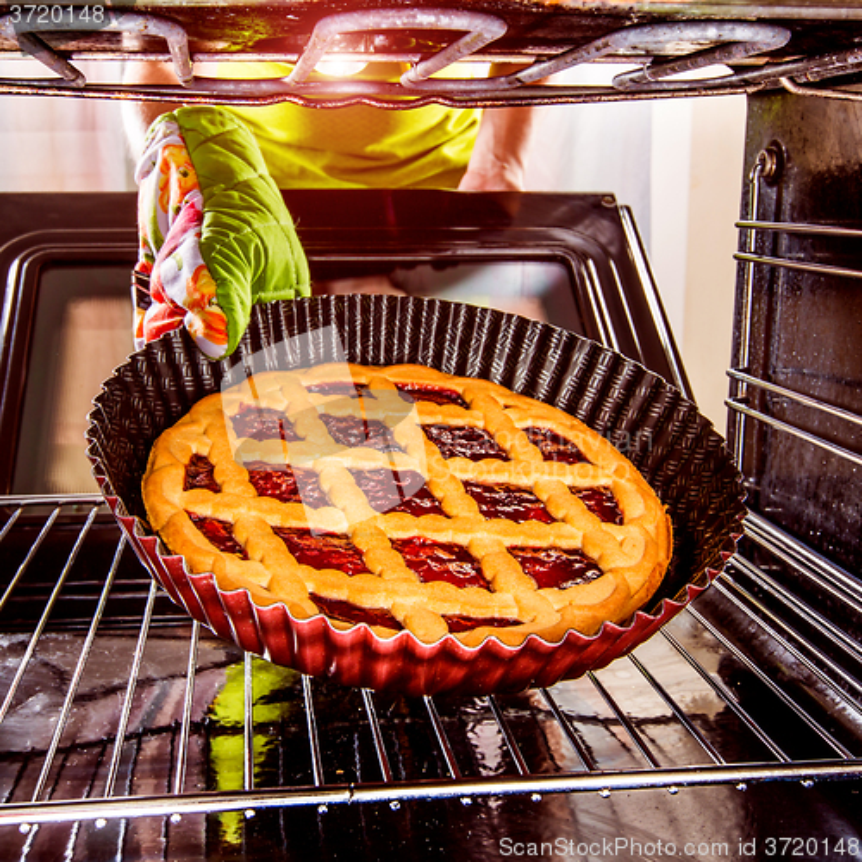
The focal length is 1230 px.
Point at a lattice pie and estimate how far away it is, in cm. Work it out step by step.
Position in the image: (407, 504)
Endpoints: (149, 468), (666, 545)
Size in the image = √((666 - 149)² + (545 - 468)²) = 523 px
Physical size ≈ 21.0 cm
Depth = focal length × physical size / size in the image = 1230 × 21.0 / 523 = 49.4 cm
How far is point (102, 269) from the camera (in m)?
0.616
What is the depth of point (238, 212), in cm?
54.4
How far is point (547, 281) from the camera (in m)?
0.648
